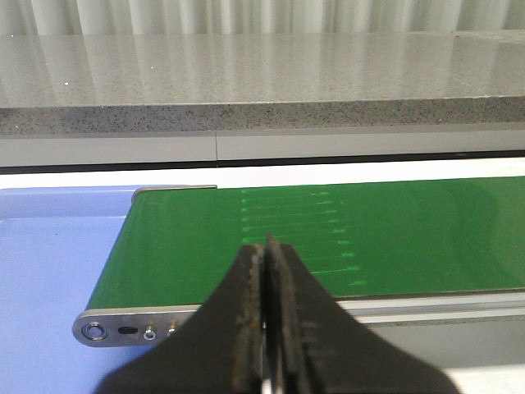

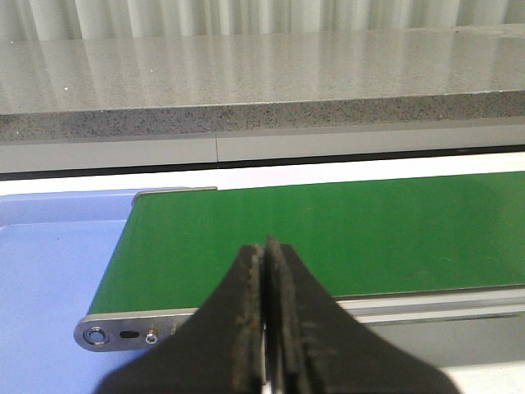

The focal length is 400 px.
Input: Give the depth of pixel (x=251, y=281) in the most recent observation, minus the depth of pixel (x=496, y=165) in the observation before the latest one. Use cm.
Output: -46 cm
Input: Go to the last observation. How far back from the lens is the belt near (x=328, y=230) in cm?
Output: about 32 cm
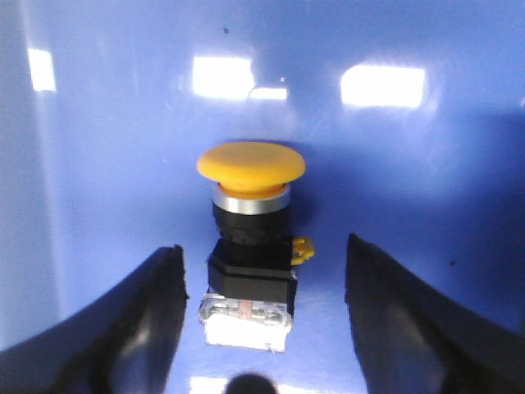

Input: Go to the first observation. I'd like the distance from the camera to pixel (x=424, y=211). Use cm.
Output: about 35 cm
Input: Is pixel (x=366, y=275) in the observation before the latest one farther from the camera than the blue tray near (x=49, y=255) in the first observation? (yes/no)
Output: no
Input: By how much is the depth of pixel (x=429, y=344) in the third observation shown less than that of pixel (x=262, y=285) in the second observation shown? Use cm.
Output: 3 cm
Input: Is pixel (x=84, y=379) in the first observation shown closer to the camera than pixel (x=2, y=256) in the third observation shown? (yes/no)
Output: no
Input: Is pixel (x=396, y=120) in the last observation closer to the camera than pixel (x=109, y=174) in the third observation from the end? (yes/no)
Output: yes
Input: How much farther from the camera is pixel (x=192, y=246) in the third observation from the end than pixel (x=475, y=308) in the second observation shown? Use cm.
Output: 4 cm
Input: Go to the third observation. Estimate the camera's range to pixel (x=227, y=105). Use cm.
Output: about 16 cm
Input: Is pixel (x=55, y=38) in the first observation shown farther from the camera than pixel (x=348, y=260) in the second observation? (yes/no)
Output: yes
